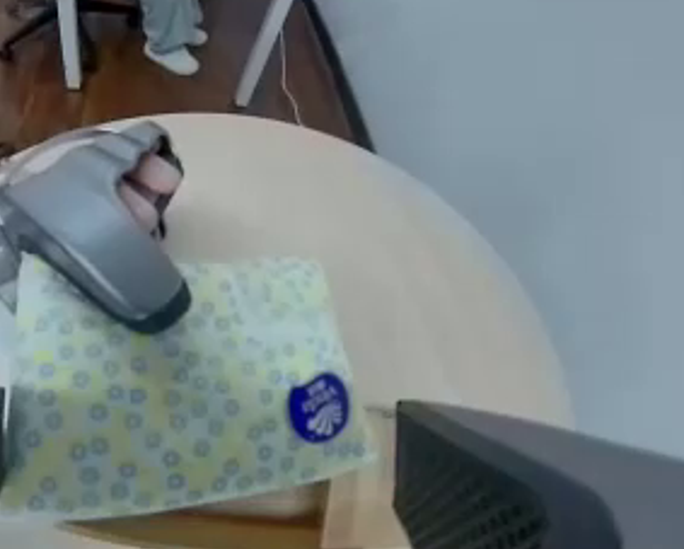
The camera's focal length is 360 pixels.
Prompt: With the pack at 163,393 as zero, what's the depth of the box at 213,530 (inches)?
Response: The box at 213,530 is farther by 4.9 inches.

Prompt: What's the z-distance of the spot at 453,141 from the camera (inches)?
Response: Somewhere near 48.9 inches.

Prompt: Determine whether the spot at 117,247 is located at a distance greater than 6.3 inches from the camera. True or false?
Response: False

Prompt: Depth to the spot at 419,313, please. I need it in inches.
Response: It's about 18.4 inches away.

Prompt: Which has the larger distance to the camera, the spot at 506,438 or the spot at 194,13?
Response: The spot at 194,13 lies farther out.

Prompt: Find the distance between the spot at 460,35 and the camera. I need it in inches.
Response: About 46.4 inches from the camera.

